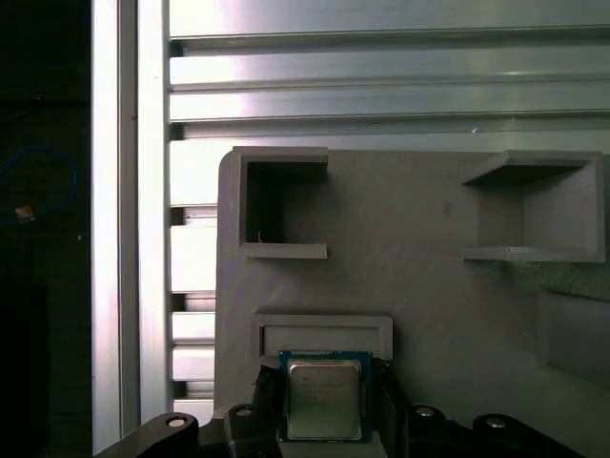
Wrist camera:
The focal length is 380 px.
Q1. From this vantage point, how far off is the grey fixture plate at pixel (429, 287)? Report lengths in mm. Answer in JSON.
A1. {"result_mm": 165}

Q2. So how far is the cpu at pixel (325, 397) from the grey fixture plate at pixel (429, 287)? Report lengths in mm. Answer in JSON.
A2. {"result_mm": 64}

Q3. Estimate the distance from the camera to the cpu at pixel (325, 397). Report lengths in mm. Answer in JSON.
A3. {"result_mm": 145}

Q4. Depth check: is pixel (475, 70) in front of pixel (47, 245) from the camera's point of view? Answer in JSON.
A4. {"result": true}

Q5. From the camera's point of view, is pixel (400, 110) more than 100 millimetres away? Answer in JSON.
A5. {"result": true}

